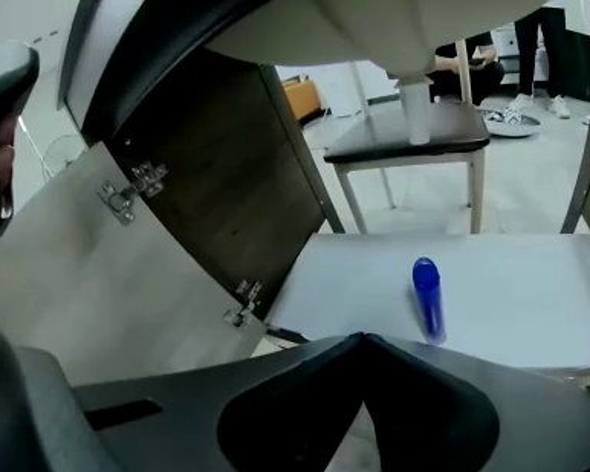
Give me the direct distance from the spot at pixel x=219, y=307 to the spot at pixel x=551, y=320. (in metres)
Approx. 0.555 metres.
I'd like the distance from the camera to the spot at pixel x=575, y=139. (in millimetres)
Approx. 578 millimetres.
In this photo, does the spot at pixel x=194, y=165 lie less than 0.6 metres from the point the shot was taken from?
Yes.
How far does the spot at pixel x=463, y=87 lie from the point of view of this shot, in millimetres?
Approx. 461 millimetres.
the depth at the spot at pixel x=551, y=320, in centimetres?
Approx. 20.2 centimetres.
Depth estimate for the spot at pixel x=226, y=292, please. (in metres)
Approx. 0.425 metres.
